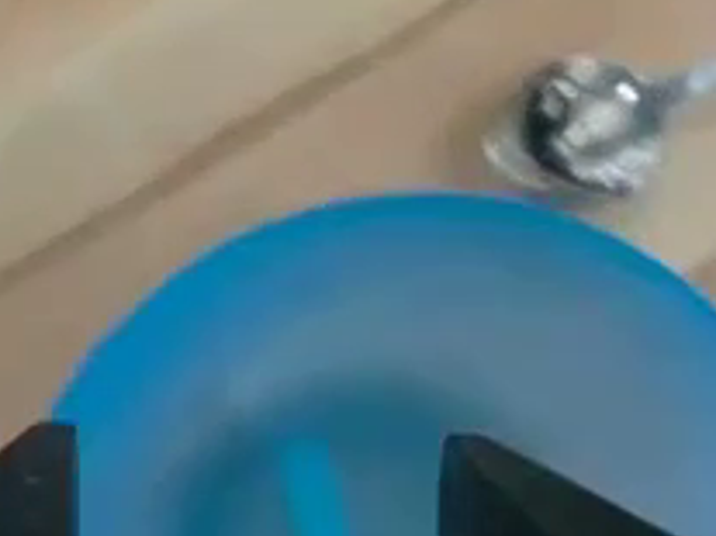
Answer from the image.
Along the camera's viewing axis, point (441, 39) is 11.9 inches out.
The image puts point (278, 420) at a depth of 10.7 inches.
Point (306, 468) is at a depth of 10.8 inches.
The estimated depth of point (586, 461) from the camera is 11.3 inches.
